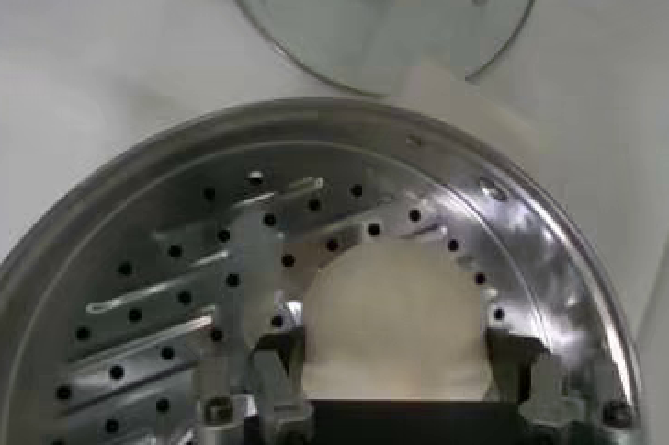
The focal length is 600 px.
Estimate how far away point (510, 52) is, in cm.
51.2
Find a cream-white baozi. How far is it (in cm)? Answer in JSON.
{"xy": [390, 311], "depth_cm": 22.5}
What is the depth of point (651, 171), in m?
0.540
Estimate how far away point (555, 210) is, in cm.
26.7
